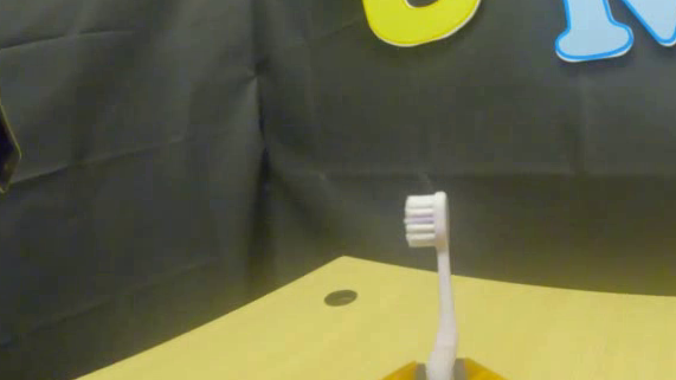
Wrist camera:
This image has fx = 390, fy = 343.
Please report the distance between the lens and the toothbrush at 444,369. 12.3 cm.
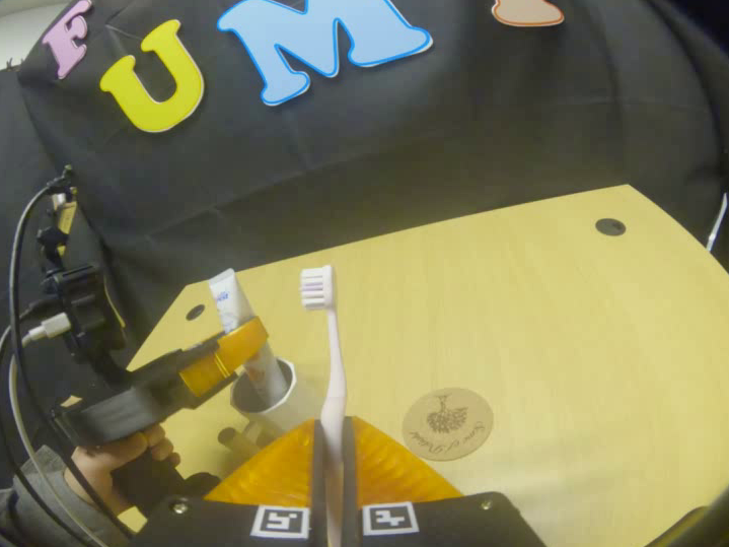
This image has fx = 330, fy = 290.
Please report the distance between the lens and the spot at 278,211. 71.8 cm.
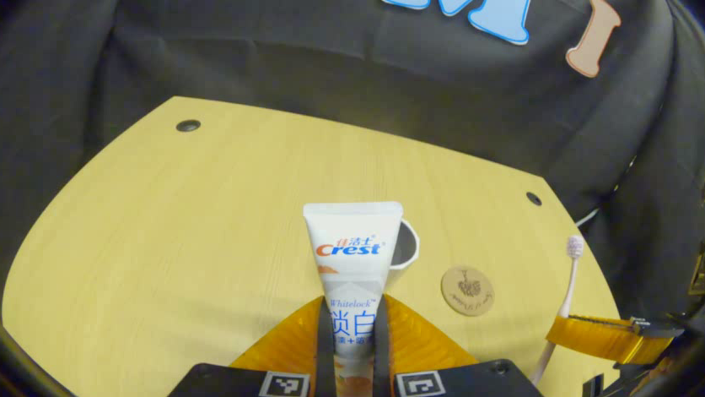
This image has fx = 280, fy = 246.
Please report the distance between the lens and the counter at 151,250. 27.1 cm.
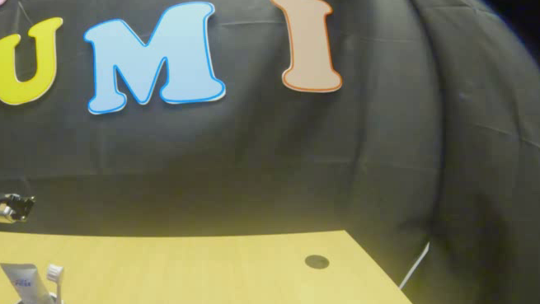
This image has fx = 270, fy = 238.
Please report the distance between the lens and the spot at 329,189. 64.8 cm.
